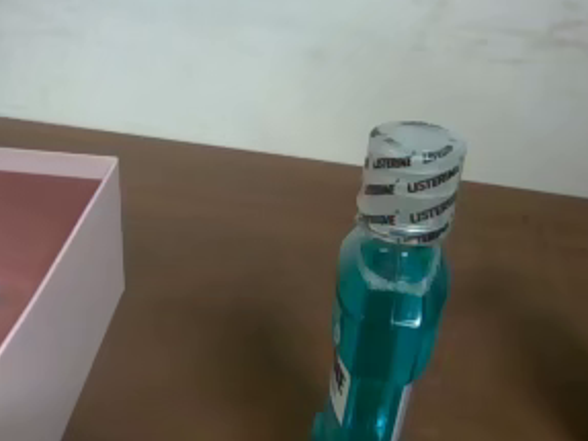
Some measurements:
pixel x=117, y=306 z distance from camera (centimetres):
41.1
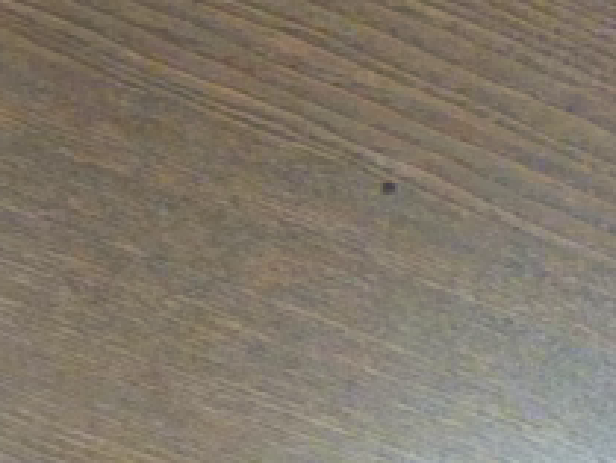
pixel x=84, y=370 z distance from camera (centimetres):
27.7
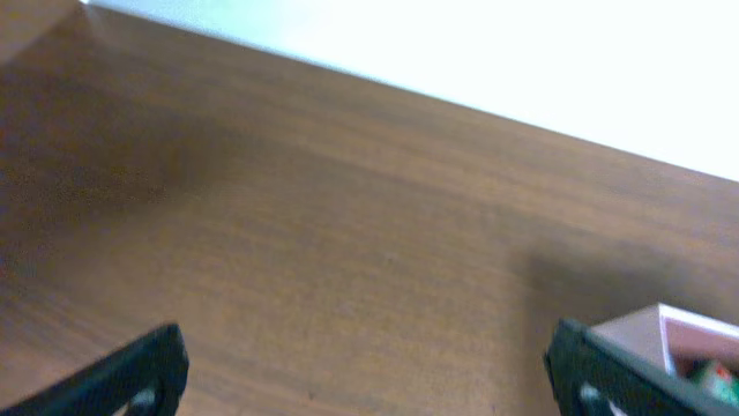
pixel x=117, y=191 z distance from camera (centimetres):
38.7
